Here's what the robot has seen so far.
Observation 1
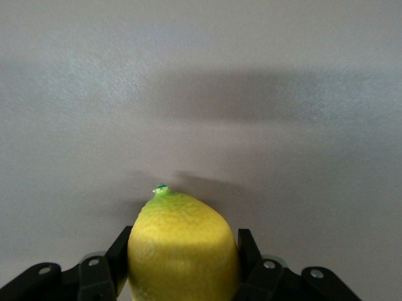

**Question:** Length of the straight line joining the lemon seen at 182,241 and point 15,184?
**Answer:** About 5.2 inches

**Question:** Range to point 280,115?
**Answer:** About 6.3 inches

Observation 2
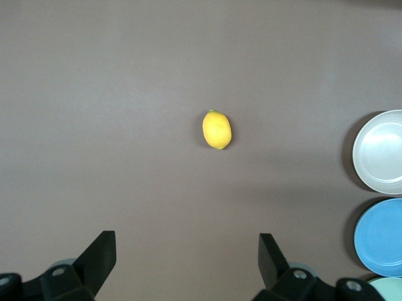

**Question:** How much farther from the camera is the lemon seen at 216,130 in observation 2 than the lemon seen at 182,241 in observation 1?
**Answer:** 16.3 inches

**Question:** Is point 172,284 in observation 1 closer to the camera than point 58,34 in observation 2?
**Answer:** Yep

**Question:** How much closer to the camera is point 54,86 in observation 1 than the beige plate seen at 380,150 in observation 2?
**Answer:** 16.7 inches

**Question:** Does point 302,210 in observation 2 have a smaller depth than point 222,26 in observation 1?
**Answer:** Nope

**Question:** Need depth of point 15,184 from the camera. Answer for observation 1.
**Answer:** About 6.6 inches

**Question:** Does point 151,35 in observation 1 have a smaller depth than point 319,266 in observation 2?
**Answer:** Yep

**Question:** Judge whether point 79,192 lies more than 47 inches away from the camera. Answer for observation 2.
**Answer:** Nope

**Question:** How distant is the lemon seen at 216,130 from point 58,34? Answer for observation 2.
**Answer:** About 17.6 inches

